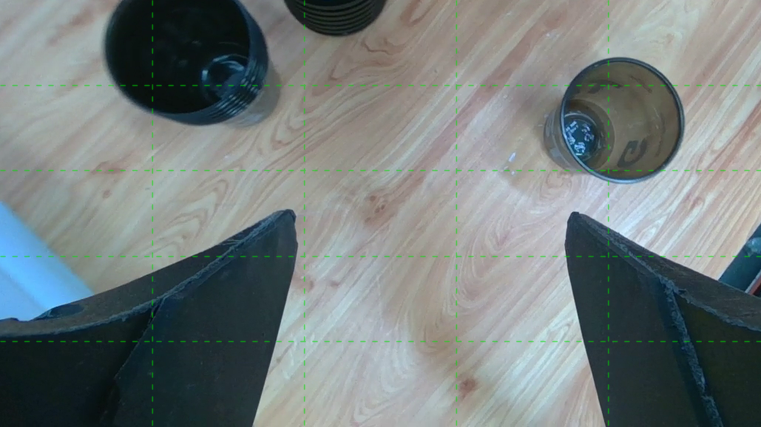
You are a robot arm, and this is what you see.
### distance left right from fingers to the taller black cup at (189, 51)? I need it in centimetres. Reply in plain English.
Roughly 17.5cm to the left for the taller black cup at (189, 51).

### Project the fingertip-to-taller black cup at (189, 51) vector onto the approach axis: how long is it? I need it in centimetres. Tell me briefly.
About 19.9cm, forward only.

